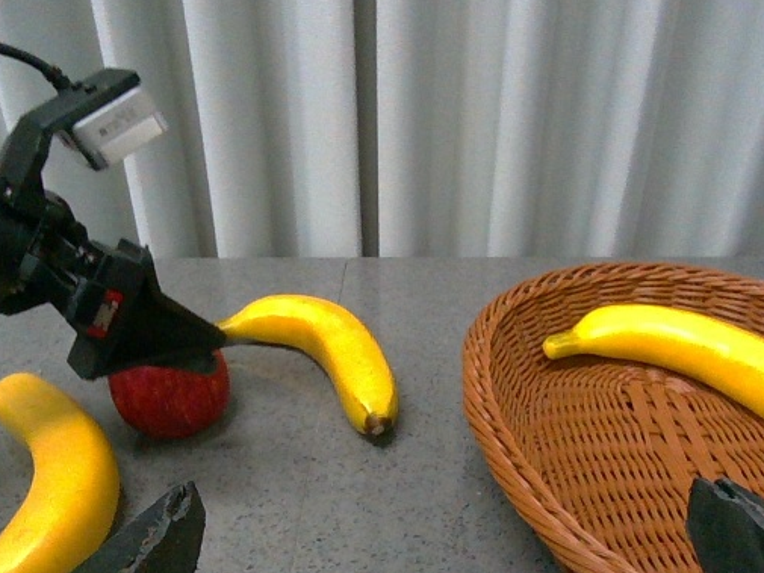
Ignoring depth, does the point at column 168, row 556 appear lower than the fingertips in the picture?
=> Yes.
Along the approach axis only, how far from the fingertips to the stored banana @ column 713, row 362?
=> 0.247 metres from the fingertips.
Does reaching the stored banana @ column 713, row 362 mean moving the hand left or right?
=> Easy: right.
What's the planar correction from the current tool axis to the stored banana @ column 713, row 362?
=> Go 0.199 metres right and 0.117 metres down.
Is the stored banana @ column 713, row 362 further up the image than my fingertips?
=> Yes.
